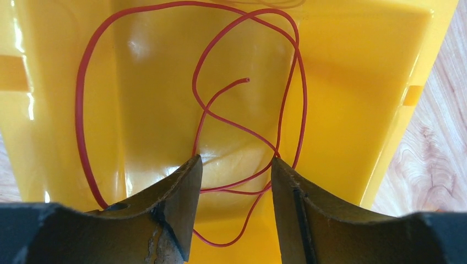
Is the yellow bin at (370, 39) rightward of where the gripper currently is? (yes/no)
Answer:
Yes
